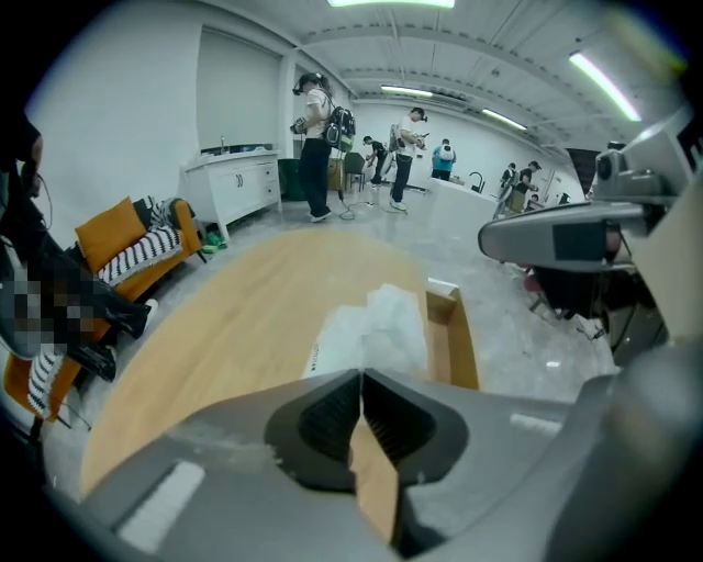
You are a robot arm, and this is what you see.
Give a pixel on any drawer, and its distance along the optical axis in metres. It may not be in the frame, in which case answer "none".
(452, 335), 0.39 m
